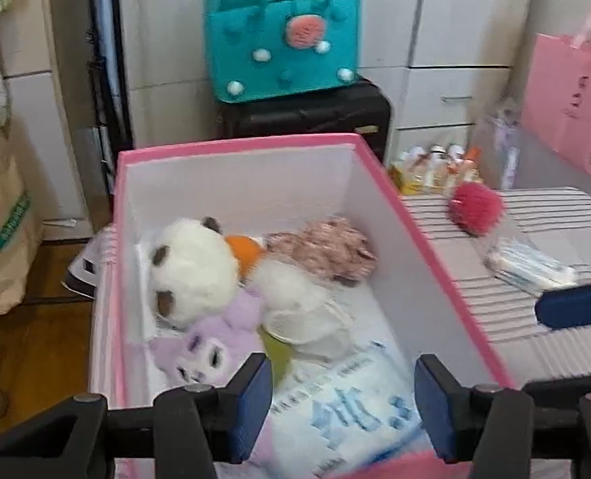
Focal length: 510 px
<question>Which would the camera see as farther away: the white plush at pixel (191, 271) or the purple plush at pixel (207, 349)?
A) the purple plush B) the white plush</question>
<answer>B</answer>
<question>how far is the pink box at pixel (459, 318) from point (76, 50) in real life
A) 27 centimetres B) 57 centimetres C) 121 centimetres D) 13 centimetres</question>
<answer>C</answer>
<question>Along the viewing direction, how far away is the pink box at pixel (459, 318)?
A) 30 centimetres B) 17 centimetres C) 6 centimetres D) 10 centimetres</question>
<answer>A</answer>
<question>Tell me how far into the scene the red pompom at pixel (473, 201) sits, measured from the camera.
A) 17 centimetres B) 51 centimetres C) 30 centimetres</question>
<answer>B</answer>
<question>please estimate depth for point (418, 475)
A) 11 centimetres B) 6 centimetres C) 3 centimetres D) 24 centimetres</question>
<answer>D</answer>
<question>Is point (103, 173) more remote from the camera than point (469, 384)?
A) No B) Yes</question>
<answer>B</answer>
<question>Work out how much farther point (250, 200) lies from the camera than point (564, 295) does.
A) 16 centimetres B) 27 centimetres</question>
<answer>B</answer>
